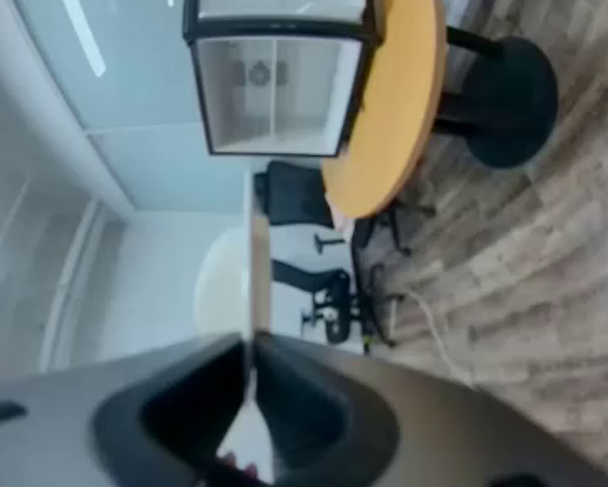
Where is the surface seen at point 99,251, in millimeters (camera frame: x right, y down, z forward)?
(-2142, 137, 2104)

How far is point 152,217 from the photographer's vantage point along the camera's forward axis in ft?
7.59

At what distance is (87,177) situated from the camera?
1679 mm

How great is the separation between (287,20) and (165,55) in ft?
3.19

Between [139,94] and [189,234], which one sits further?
[189,234]

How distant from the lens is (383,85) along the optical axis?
1.737ft

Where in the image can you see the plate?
[255, 266]

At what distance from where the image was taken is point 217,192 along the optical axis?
202.9 cm

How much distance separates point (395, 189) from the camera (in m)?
0.56

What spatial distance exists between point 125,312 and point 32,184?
1.67 m

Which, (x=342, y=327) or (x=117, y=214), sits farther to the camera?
(x=117, y=214)

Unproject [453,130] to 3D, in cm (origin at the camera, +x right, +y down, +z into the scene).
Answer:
(70.1, -48.3, 103.2)

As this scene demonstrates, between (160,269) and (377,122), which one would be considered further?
(160,269)

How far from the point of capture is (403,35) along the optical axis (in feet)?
1.35

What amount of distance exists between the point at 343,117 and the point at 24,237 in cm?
288.2

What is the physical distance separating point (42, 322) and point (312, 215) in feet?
9.31

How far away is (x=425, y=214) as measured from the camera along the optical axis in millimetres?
1455

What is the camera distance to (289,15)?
40.7cm
